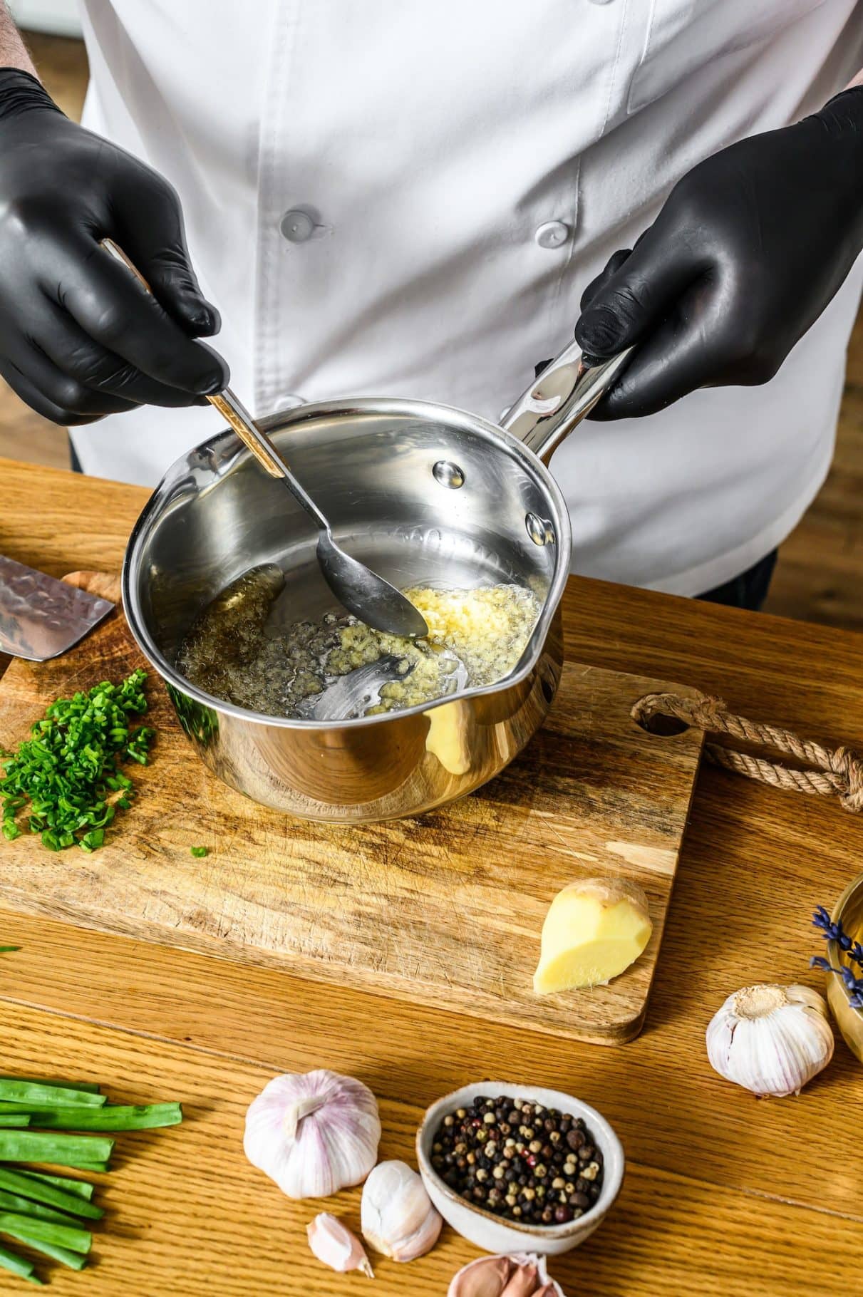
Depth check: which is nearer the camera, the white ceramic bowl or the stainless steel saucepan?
the white ceramic bowl

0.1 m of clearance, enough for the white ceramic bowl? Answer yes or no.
yes

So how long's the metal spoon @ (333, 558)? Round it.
about 0.20 m

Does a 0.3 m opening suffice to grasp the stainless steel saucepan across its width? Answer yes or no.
yes

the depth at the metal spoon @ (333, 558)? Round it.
about 0.72 m

